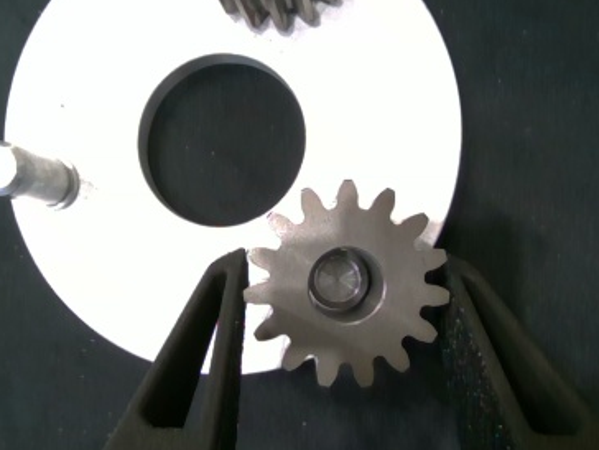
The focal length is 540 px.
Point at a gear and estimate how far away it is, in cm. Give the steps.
Location: (348, 292)
Opposite edges: (347, 180), (347, 363)
Span in the image = 363 - 180 = 183 px
True span ≈ 3.7 cm
Depth = focal length * true span / span in the image = 540 * 3.7 / 183 = 10.9 cm
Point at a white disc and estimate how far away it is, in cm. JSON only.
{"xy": [124, 256], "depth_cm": 16.0}
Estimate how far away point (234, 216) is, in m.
0.163
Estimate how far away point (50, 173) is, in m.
0.149
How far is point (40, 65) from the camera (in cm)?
15.9
